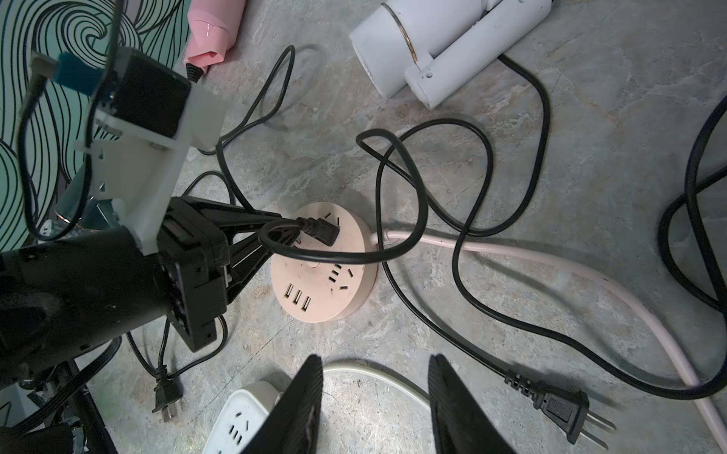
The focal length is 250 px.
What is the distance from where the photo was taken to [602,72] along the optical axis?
0.210 meters

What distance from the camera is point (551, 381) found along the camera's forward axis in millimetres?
183

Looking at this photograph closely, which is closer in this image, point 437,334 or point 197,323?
point 197,323

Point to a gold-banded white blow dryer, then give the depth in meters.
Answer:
(378, 50), 0.228 meters

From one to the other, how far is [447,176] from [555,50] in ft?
0.454

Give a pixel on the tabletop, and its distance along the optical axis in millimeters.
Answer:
[609, 137], 199 millimeters

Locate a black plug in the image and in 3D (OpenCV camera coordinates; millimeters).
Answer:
[325,232], at (-40, 6, 234)

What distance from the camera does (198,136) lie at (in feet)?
0.467

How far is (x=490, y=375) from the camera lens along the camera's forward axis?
0.197 m

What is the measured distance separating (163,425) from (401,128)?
44.0 centimetres

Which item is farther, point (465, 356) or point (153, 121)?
point (465, 356)

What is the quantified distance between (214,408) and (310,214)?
238 millimetres

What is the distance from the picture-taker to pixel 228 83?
415mm

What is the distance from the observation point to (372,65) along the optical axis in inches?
9.14

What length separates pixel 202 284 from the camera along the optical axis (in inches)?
5.61

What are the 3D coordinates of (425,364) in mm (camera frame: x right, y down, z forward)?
(48, 110, 215)

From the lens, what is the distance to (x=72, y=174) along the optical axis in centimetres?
48.4

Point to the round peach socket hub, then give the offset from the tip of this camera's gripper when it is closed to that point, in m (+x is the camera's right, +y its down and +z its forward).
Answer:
(322, 287), offset (-0.043, 0.003, 0.140)

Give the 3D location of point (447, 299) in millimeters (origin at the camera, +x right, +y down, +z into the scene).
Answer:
(67, 60, 219)

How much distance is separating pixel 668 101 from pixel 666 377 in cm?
18.2

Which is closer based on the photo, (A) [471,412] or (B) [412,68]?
(A) [471,412]
